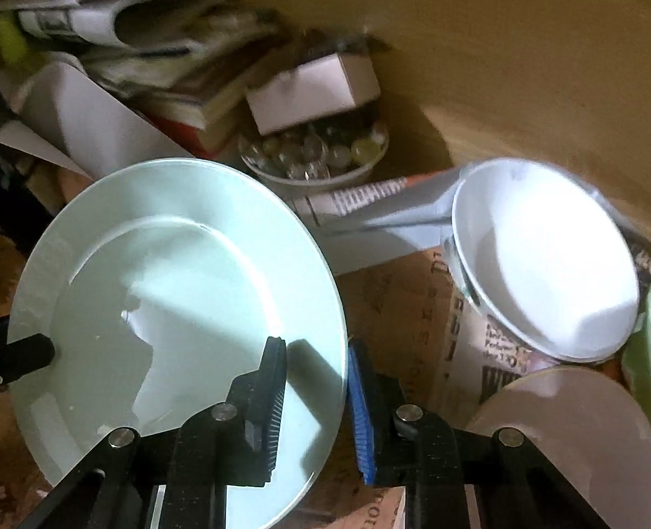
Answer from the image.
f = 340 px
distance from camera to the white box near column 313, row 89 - 19.5 cm
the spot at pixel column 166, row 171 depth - 13.5 cm
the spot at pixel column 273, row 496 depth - 9.3 cm
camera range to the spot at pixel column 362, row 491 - 12.8 cm
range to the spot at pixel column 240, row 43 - 16.4 cm
